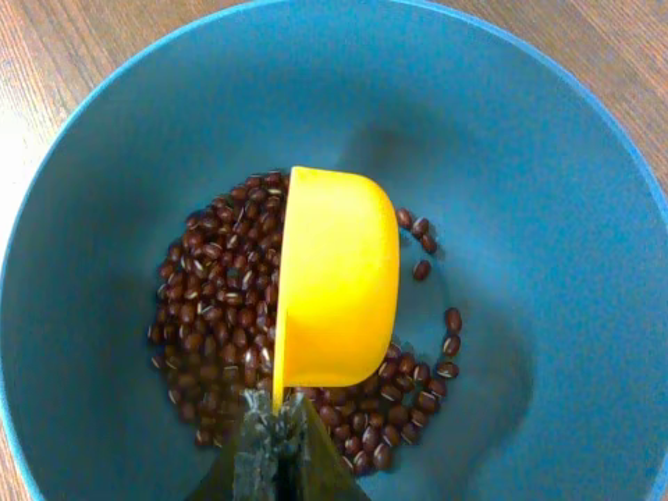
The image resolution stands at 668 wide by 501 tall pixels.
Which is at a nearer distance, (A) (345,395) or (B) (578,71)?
(A) (345,395)

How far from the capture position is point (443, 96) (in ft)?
0.507

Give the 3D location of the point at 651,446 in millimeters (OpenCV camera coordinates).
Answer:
(71, 44, 109)

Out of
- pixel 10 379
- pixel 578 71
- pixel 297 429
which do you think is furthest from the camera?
pixel 578 71

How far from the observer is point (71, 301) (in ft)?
0.414

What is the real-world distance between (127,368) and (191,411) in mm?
27

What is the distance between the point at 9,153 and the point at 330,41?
19.5 cm

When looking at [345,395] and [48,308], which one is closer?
[48,308]

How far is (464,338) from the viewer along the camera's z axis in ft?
0.555

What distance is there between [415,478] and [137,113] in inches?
5.85

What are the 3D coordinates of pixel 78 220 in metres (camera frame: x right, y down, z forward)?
(-0.078, -0.009, 0.129)

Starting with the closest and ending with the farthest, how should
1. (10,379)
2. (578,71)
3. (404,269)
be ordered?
1. (10,379)
2. (404,269)
3. (578,71)

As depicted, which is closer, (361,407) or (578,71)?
(361,407)

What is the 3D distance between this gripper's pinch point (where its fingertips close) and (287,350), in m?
0.014

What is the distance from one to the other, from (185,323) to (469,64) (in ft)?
0.416

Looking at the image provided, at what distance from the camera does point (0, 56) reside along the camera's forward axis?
24.7cm

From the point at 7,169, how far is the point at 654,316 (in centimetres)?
28.3

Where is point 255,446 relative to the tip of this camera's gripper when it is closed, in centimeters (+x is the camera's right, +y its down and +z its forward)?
(-0.2, -0.5, -2.6)

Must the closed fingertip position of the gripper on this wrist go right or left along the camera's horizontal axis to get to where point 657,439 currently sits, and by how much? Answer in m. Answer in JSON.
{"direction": "right", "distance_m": 0.083}

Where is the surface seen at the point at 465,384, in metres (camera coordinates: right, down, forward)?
(0.046, 0.047, 0.164)

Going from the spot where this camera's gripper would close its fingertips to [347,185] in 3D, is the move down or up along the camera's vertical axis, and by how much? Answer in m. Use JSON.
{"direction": "up", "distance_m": 0.051}

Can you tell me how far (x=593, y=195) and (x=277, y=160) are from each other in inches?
4.36

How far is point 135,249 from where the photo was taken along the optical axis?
0.153 meters

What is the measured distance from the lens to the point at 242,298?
0.163 m

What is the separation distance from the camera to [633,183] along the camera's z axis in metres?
0.125

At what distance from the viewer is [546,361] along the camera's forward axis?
148mm

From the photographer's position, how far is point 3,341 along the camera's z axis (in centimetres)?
10.3
